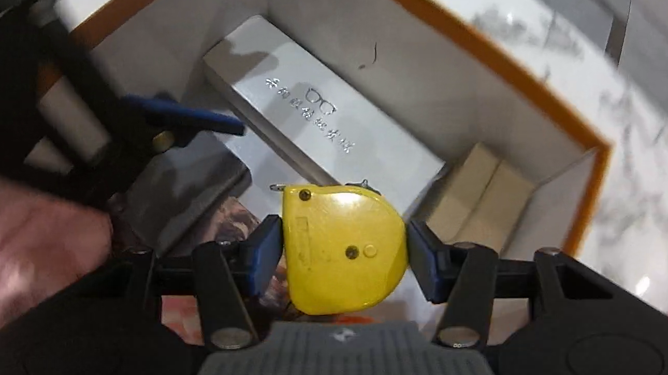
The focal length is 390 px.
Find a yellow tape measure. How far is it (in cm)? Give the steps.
Pixel: (343, 245)
Endpoints: (284, 253), (405, 236)
Span in pixels = √((405 - 284)² + (253 - 236)²) = 122 px
Physical span ≈ 4.1 cm
Depth = focal length × physical span / span in pixels = 390 × 4.1 / 122 = 13.1 cm
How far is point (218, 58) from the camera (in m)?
0.25
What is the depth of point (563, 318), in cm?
5.8
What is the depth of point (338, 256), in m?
0.12
